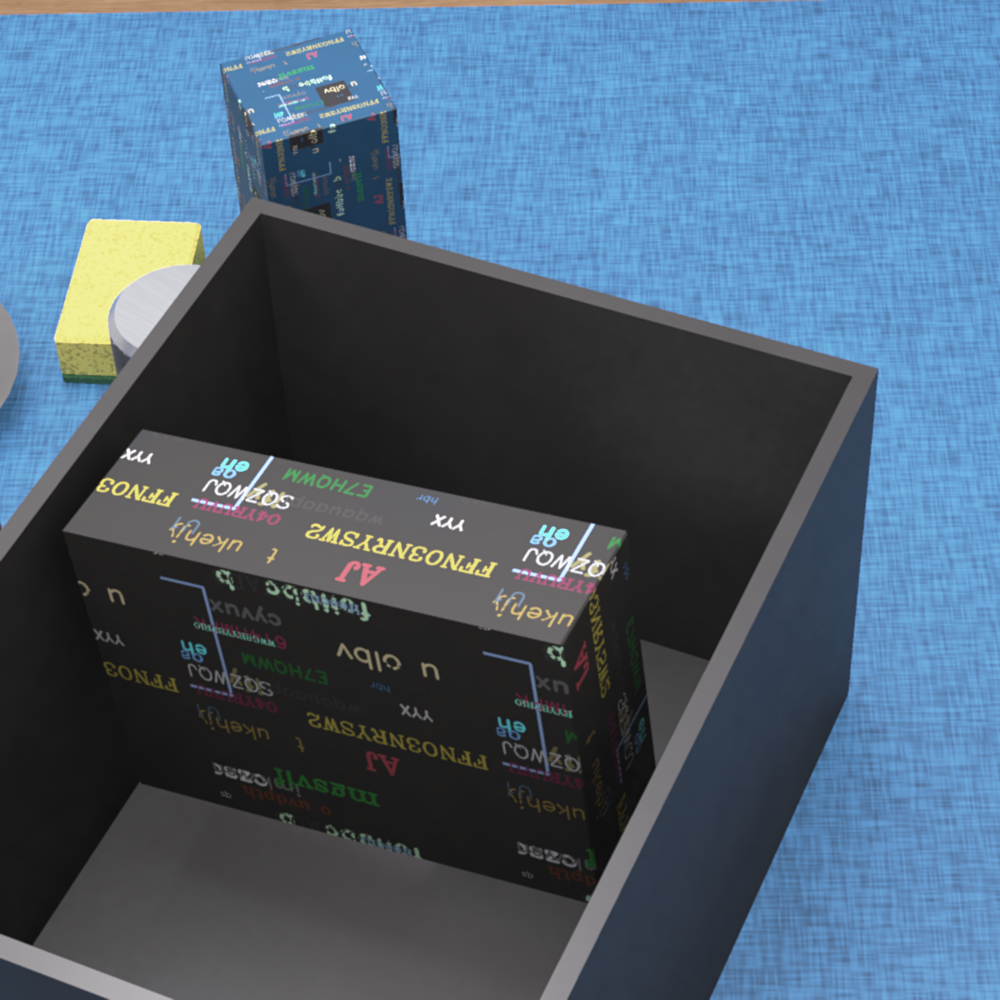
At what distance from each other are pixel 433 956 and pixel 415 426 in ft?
0.828

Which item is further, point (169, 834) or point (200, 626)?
point (169, 834)

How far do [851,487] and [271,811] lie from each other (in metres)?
0.288

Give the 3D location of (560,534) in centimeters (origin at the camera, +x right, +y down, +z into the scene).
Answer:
(2.4, 1.4, 107.2)

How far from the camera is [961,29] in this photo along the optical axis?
5.459 ft

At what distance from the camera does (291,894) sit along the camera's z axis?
4.082 ft

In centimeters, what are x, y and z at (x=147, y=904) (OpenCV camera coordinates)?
(-16.1, 18.5, 124.3)

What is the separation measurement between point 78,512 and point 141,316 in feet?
0.837

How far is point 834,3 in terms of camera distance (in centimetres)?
168.6

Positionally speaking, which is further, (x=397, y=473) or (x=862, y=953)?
(x=397, y=473)

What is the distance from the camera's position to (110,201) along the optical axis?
62.32 inches

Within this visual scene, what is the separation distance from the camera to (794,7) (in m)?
1.685

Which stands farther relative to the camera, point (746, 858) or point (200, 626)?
point (746, 858)

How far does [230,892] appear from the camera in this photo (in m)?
1.246

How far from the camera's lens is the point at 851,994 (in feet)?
3.941

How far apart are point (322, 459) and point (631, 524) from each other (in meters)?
0.166

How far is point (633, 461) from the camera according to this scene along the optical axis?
1.249 m
